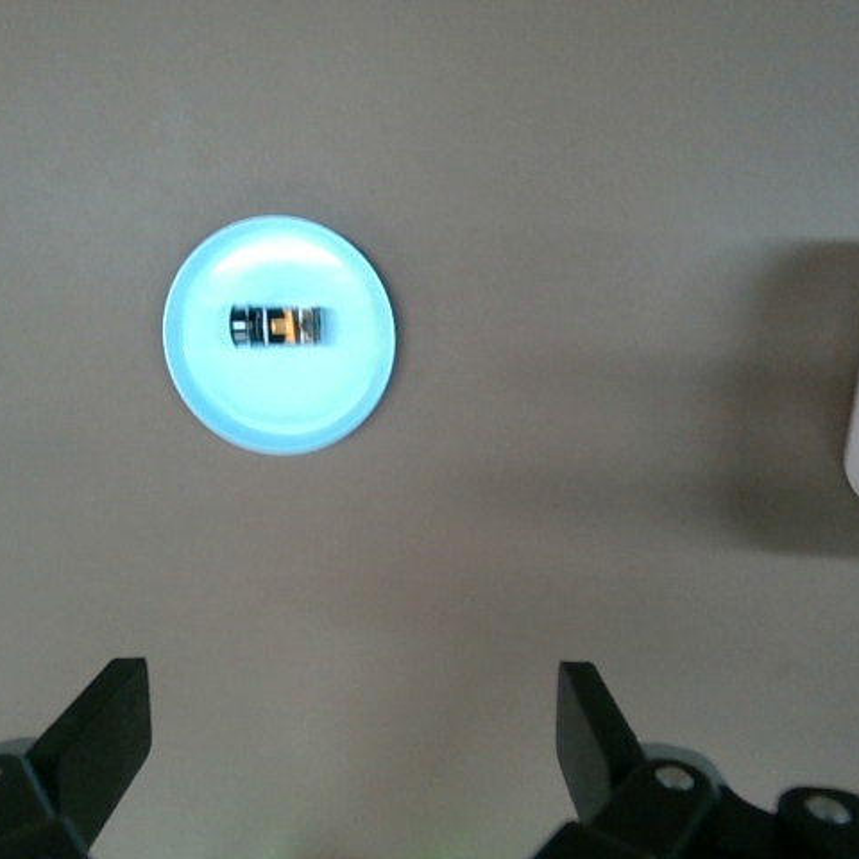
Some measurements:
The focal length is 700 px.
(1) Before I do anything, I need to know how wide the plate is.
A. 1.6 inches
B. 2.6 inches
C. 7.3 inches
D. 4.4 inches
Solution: C. 7.3 inches
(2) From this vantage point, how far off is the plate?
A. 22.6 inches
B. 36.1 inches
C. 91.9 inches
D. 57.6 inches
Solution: A. 22.6 inches
